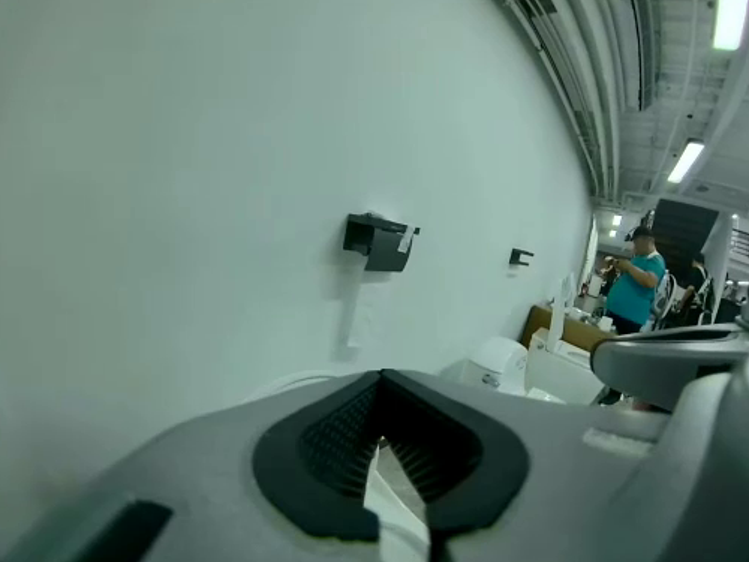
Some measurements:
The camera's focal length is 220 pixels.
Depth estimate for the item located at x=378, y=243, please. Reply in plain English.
Around 55.5 centimeters.
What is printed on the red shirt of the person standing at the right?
The shirt is teal, not red
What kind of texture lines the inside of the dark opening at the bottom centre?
A fine grid of ridges or bumps
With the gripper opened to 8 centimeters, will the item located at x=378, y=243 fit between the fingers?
No
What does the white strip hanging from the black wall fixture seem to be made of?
Thin paper
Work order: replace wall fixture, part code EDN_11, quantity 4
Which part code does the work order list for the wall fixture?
EDN_11
